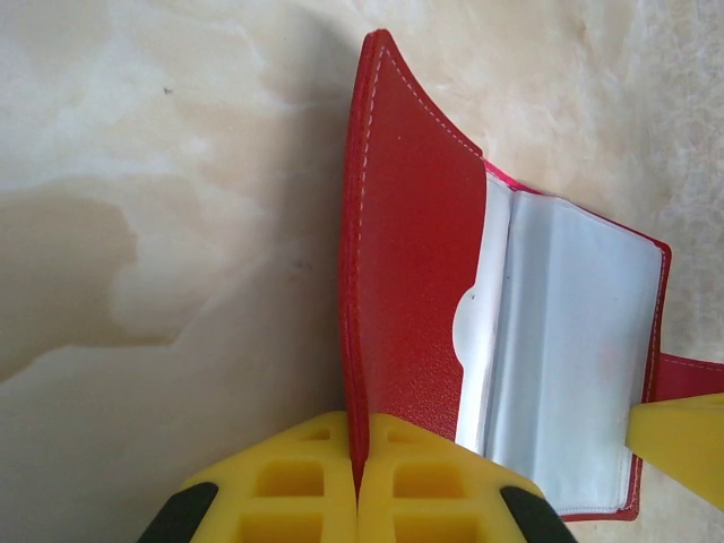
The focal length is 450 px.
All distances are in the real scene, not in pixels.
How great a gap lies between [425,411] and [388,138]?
0.215 ft

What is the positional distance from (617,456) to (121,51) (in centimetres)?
18.2

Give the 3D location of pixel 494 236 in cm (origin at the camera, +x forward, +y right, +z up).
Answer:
(13.3, 4.2, 1.1)

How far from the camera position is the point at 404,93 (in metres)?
0.100

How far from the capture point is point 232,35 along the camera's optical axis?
8.6 cm

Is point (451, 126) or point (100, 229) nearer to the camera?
point (100, 229)

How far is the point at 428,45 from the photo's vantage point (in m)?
0.124

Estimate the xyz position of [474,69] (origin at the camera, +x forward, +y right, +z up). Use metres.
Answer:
(0.137, 0.037, 0.064)

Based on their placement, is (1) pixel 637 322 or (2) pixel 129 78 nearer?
(2) pixel 129 78

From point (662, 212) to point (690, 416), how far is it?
14.7cm

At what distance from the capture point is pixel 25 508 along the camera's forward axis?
0.206ft

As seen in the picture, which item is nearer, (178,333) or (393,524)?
(393,524)

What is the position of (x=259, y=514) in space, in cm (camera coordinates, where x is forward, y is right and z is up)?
(5.7, -1.2, -3.1)

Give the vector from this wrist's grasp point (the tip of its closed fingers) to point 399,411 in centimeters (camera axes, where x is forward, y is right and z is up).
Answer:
(0.9, 1.0, 0.3)

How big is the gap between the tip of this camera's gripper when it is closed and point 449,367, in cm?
3.5

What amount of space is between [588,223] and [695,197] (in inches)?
7.93

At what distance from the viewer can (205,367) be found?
0.263 feet

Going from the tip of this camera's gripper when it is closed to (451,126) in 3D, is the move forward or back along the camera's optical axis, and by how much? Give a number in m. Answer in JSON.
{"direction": "forward", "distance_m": 0.026}

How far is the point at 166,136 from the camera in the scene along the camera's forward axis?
0.254 ft

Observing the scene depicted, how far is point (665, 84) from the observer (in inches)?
10.19

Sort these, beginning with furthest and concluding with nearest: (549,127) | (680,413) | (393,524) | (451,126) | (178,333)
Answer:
(549,127) → (680,413) → (451,126) → (178,333) → (393,524)

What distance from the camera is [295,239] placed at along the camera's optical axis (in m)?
0.093

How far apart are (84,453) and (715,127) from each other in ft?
1.406

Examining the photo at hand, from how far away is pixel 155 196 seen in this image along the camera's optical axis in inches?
2.99

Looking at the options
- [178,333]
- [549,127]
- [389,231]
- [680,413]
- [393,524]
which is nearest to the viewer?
[393,524]

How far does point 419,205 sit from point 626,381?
0.360ft

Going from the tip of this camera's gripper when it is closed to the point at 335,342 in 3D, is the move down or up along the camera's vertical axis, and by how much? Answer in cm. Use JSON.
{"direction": "up", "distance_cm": 2.0}
